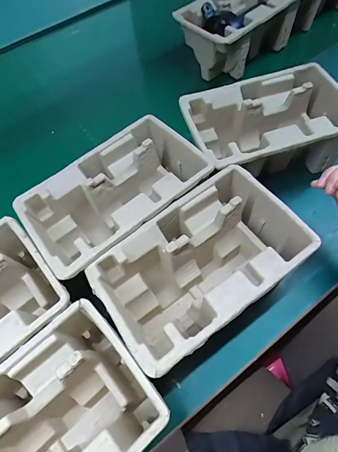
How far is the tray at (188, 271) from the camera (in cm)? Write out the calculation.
Edge pixels: (117, 329), (280, 200)
Real size ≈ 25.5 cm
Apparent size = √((280 - 117)² + (329 - 200)²) = 208 px
Focal length ≈ 310 px
Depth = focal length · real size / apparent size = 310 · 25.5 / 208 = 38.0 cm
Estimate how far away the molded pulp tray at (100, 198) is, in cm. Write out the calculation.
Edge pixels: (35, 244), (188, 141)
Real size ≈ 24.8 cm
Apparent size = √((188 - 35)² + (244 - 141)²) = 184 px
Depth = focal length · real size / apparent size = 310 · 24.8 / 184 = 41.8 cm
